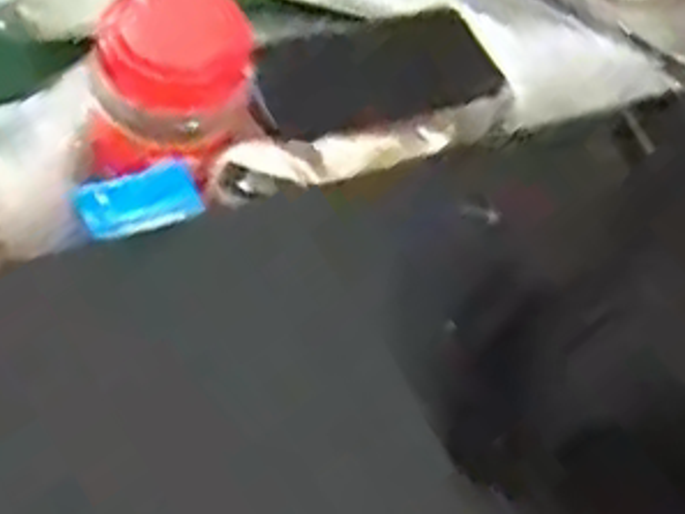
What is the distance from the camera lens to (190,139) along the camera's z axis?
739 mm

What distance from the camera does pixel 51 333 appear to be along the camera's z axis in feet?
2.455

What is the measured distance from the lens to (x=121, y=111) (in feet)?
2.406

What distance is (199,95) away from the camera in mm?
739

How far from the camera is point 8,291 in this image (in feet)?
2.428

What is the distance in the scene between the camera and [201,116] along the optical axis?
73.9 centimetres

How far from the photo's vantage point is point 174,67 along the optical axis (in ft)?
2.430

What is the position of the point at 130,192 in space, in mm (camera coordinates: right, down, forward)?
(-113, -34, 680)

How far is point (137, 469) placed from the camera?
757mm

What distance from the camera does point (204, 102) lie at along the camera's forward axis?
74.0 cm
